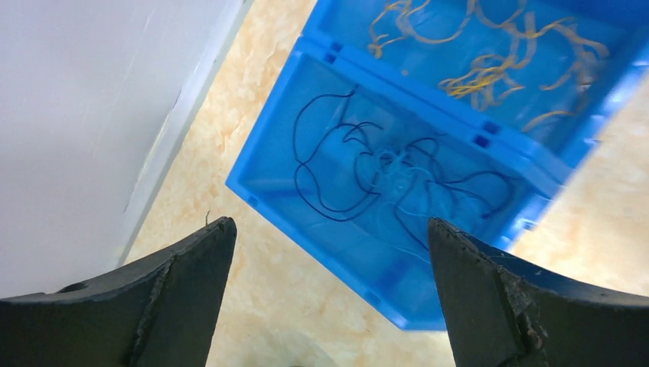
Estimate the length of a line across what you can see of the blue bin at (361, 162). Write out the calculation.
Actual size ≈ 15.1 cm
Edges: (313, 256), (436, 107)
Apparent size = √((436 − 313)² + (256 − 107)²) = 193 px
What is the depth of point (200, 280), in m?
0.110
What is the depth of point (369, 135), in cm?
36.7
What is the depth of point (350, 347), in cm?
38.3
